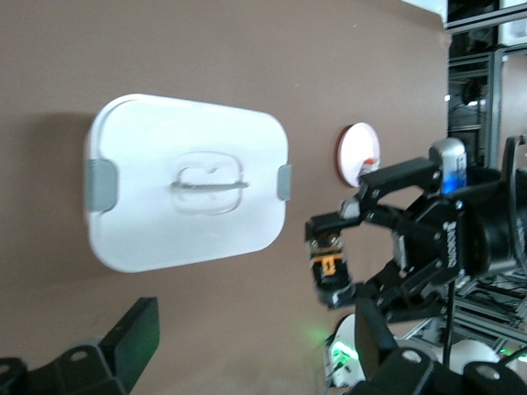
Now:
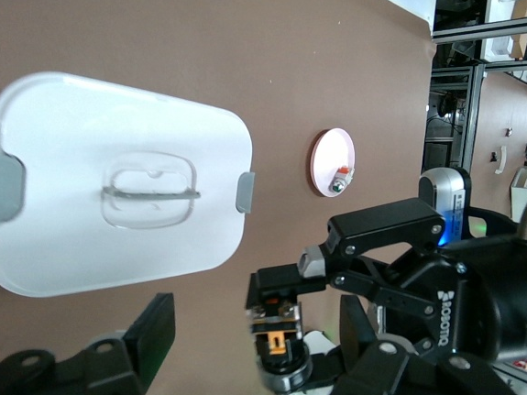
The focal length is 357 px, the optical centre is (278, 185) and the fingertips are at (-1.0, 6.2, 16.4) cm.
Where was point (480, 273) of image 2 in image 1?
[473, 205]
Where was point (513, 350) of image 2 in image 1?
[501, 261]
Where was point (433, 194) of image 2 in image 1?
[440, 159]
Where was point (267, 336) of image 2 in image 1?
[321, 262]
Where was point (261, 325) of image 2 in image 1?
[316, 254]
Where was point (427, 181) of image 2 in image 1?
[434, 150]
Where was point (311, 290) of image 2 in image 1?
[350, 226]
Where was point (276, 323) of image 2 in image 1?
[327, 252]
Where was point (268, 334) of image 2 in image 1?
[322, 260]
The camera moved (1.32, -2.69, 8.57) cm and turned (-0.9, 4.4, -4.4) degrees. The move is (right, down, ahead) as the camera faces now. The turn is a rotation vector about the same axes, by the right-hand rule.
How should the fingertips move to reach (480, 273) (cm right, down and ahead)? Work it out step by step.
In image 1: (473, 205)
Lens distortion: small
With the camera's turn undone = (473, 205) rotated by (0.9, -4.4, 4.4) degrees = (437, 212)
Shift in y = 212 - 273 = -61 px
Pixels from centre = 212 - 185 = 27 px
Depth = (focal length · move down - pixels from centre · move ahead) / shift = (357 · (-2.69) - 27 · 8.57) / (-61) = (-960.33 - 231.39) / (-61) = -1191.72 / (-61) = 19.5 cm
Right of the camera ≈ 11.2 cm
Down from the camera ≈ 4.9 cm
Offset = (right, down, depth) - fingertips = (11.2, 4.9, 19.5) - (-1.0, 6.2, 16.4) = (12.2, -1.3, 3.1) cm
Between the fingers? no
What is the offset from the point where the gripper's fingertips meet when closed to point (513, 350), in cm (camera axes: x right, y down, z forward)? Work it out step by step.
In image 1: (501, 261)
Lens distortion: small
With the camera's turn undone = (501, 261) rotated by (0.9, -4.4, 4.4) degrees = (458, 267)
Shift in y = 267 - 350 = -83 px
Pixels from centre = 267 - 185 = 82 px
Depth = (focal length · move down - pixels from centre · move ahead) / shift = (357 · (-2.69) - 82 · 8.57) / (-83) = (-960.33 - 702.74) / (-83) = -1663.07 / (-83) = 20.0 cm
Right of the camera ≈ 13.3 cm
Down from the camera ≈ 9.4 cm
Offset = (right, down, depth) - fingertips = (13.3, 9.4, 20.0) - (-1.0, 6.2, 16.4) = (14.3, 3.2, 3.6) cm
Between the fingers? no
